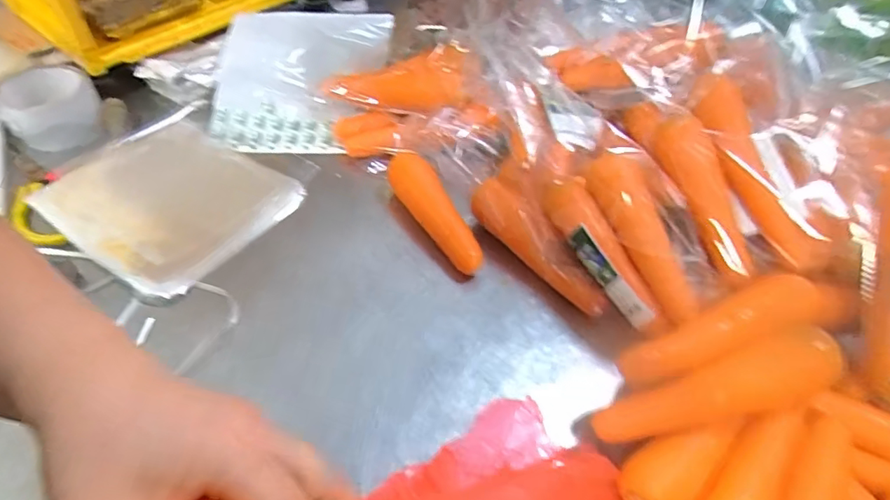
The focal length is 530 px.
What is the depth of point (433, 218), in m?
0.543
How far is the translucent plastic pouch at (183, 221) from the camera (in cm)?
57.5
